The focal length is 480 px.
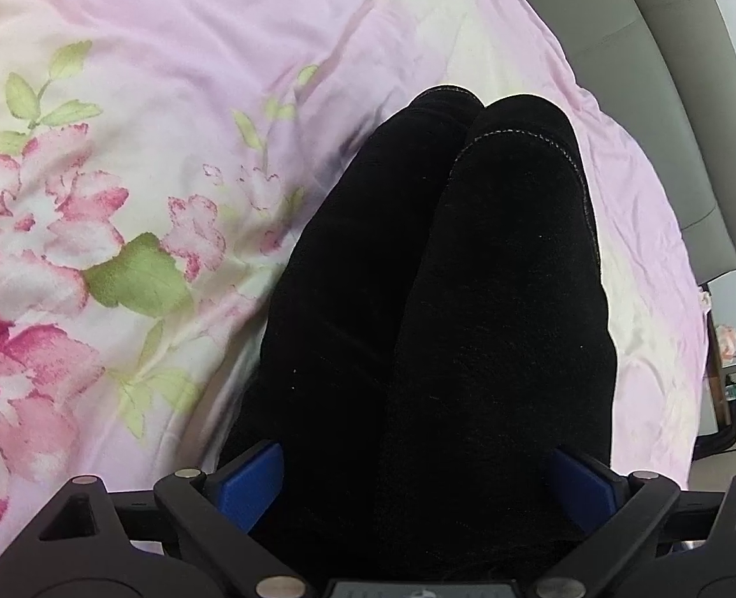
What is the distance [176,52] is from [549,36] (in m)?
0.795

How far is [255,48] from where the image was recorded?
0.811 ft

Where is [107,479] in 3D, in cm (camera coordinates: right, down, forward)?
(-9.1, 5.8, 13.6)

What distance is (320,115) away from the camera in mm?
278

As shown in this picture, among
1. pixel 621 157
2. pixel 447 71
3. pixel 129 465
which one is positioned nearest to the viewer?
pixel 129 465

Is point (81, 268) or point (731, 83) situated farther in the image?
point (731, 83)

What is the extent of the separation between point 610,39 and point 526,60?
504 mm

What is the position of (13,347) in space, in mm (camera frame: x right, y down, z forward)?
(-118, 13, 125)

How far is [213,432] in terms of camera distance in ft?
0.592

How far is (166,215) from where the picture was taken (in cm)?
18.6

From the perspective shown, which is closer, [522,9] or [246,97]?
[246,97]

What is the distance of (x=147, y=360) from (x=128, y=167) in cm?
7.9

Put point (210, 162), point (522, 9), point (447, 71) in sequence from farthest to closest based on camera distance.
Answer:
point (522, 9) → point (447, 71) → point (210, 162)

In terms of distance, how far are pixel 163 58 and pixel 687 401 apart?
3.687 ft

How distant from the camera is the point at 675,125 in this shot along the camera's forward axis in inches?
40.66

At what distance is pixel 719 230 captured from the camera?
1.198m

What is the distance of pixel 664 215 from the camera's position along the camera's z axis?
0.950m

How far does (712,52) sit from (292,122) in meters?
1.290

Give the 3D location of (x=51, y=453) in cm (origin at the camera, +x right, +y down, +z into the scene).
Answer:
(-10.5, 4.7, 12.4)

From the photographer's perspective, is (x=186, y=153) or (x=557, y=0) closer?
(x=186, y=153)

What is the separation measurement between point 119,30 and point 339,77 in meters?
0.157

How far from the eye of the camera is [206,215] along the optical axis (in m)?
0.201

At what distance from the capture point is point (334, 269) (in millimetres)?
207
